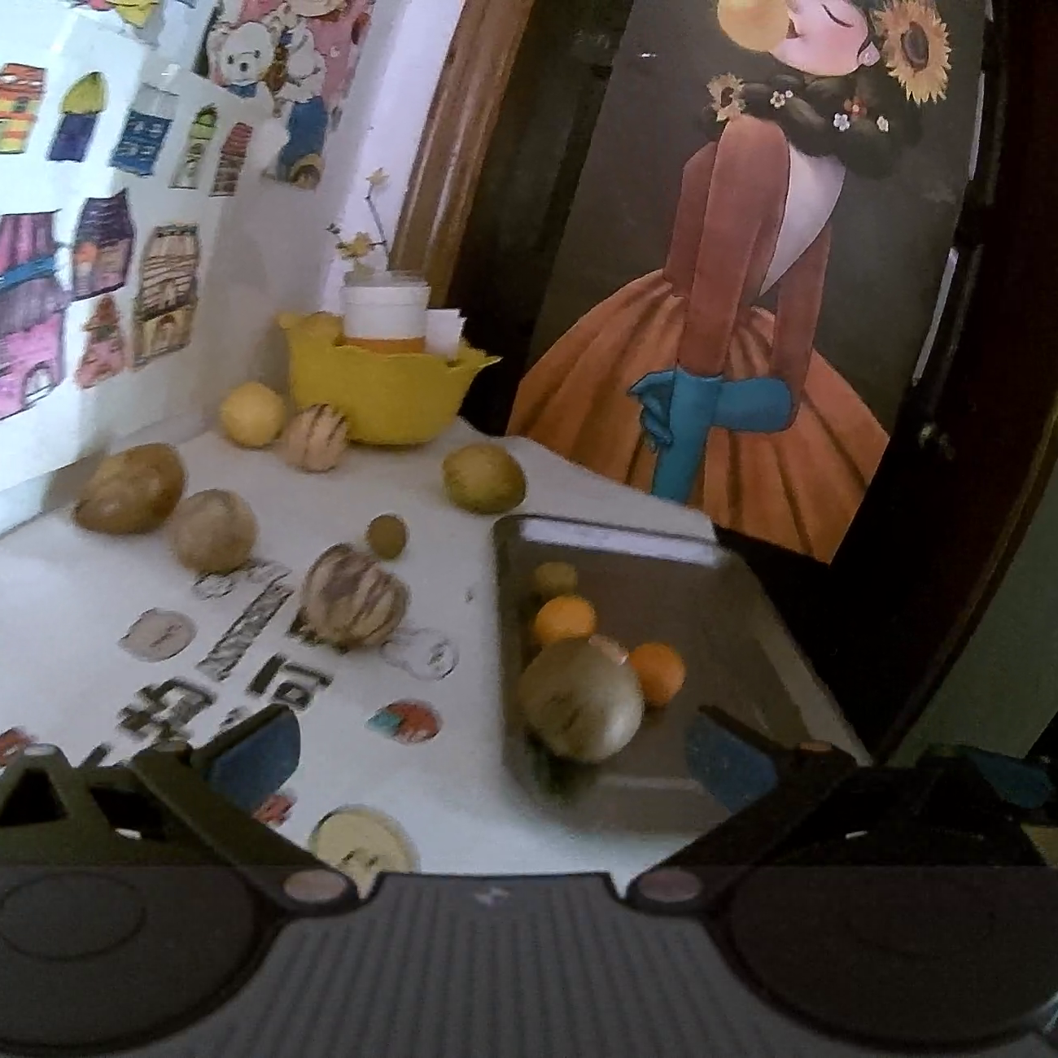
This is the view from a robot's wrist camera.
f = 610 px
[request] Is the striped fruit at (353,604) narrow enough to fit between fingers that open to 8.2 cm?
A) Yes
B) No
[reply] A
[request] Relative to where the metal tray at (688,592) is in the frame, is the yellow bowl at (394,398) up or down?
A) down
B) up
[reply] B
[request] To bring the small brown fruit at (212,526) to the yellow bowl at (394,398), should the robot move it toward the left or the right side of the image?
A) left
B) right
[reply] B
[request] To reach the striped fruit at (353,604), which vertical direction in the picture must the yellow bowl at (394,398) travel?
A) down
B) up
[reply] A
